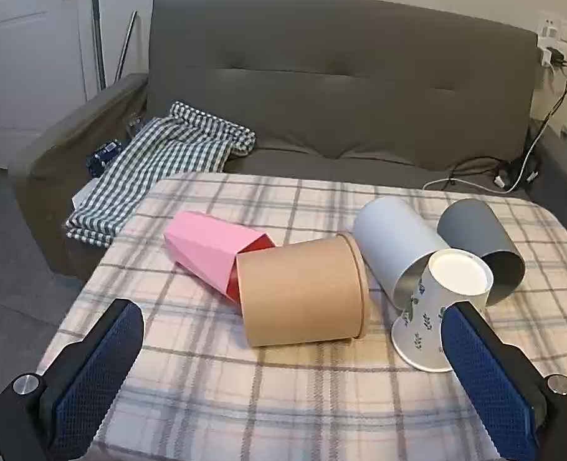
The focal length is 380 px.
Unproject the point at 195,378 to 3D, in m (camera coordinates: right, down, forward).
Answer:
(-0.065, 0.110, 0.264)

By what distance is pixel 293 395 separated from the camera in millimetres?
259

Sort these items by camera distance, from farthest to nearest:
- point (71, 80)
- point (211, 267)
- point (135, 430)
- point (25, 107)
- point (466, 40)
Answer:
point (25, 107), point (71, 80), point (466, 40), point (211, 267), point (135, 430)

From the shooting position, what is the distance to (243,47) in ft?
3.143

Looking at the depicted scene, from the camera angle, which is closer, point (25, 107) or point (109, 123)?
point (109, 123)

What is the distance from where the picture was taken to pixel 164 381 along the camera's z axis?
260 millimetres

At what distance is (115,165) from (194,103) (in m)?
0.335

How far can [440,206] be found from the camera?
0.479 meters

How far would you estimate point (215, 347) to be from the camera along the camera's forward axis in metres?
0.291

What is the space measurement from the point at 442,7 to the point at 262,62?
1.798 ft

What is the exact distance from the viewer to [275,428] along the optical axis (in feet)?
0.775

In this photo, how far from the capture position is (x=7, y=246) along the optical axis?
1.095m

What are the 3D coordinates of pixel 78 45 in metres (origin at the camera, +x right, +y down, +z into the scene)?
(-0.747, -0.649, 1.124)

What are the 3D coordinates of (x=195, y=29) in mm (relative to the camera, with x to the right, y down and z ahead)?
(-251, -559, 954)

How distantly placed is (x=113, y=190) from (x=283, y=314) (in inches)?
26.25

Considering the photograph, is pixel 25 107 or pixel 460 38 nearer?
pixel 460 38

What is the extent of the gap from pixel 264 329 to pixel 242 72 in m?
0.888

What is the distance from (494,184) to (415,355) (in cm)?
84.1

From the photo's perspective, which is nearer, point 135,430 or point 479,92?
point 135,430

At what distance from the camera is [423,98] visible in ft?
3.072

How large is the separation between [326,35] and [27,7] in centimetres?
116.8

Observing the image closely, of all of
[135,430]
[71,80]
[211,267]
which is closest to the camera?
[135,430]

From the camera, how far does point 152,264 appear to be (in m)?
0.364
